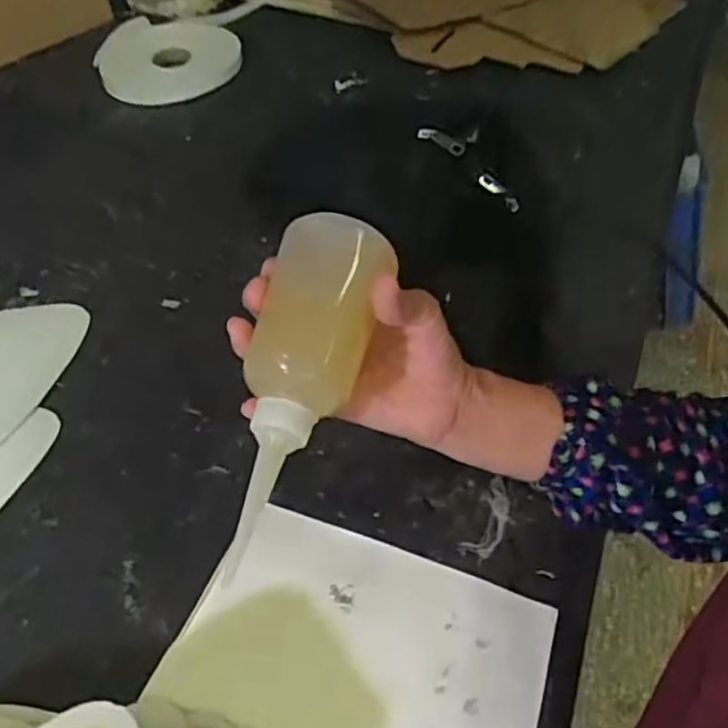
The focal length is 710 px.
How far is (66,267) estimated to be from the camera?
0.665m

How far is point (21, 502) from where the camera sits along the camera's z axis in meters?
0.486

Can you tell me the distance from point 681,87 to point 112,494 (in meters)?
0.816

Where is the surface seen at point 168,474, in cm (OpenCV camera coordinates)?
(-13.7, 7.7, 49.9)

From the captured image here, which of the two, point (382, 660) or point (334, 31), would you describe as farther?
point (334, 31)

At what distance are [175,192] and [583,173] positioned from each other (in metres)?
0.428

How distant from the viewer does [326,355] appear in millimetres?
340

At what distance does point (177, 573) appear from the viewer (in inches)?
17.60

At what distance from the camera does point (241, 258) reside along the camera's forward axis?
0.659m

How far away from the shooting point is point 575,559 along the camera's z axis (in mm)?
461

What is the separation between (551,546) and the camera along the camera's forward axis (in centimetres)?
46.3

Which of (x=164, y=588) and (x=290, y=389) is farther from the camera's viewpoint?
(x=164, y=588)

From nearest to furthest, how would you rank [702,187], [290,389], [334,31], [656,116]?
[290,389]
[656,116]
[334,31]
[702,187]

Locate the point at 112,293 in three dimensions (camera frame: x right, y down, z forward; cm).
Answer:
(-22.9, -6.4, 64.8)

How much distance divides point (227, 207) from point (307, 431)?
393 millimetres

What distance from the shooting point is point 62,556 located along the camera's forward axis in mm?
453

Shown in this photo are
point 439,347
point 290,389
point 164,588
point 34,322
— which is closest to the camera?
point 290,389

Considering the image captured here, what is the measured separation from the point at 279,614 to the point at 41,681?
136 mm

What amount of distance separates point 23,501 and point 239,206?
1.064ft

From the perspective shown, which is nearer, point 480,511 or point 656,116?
point 480,511

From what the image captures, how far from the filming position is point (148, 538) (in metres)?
0.464

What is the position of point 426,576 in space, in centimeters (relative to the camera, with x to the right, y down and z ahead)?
(3.9, 13.2, 44.3)

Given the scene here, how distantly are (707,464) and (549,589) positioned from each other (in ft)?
0.396
